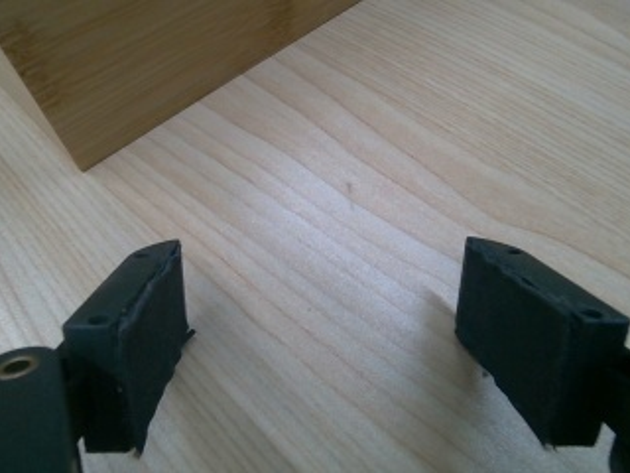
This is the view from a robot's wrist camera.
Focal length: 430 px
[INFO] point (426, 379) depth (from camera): 4 inches
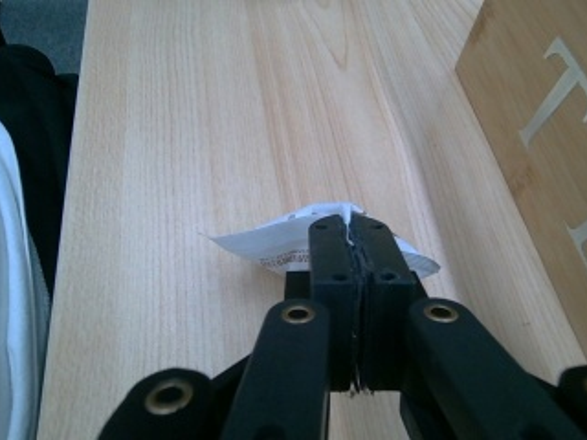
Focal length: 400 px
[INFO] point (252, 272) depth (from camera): 6 inches
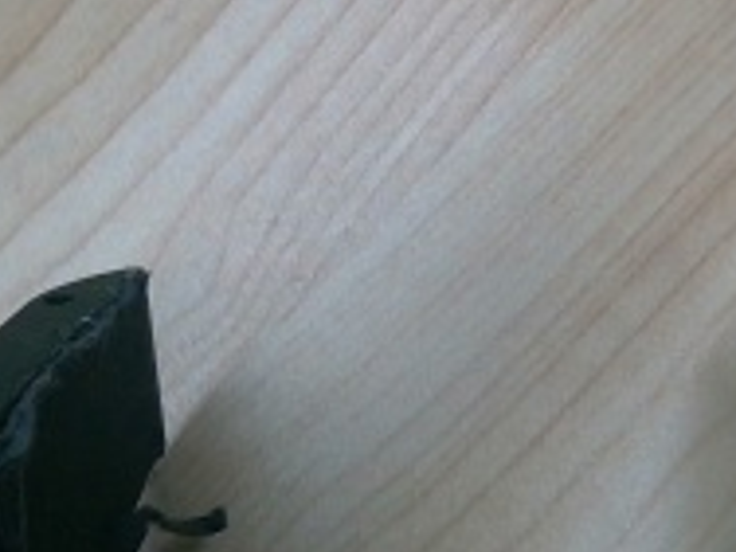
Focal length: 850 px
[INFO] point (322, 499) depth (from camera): 4 inches
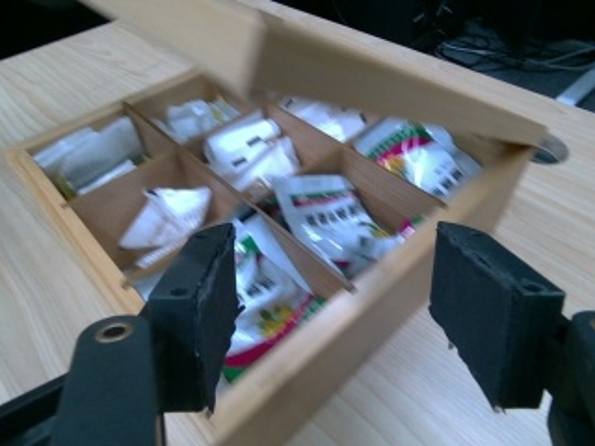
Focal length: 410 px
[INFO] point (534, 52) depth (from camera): 71 inches
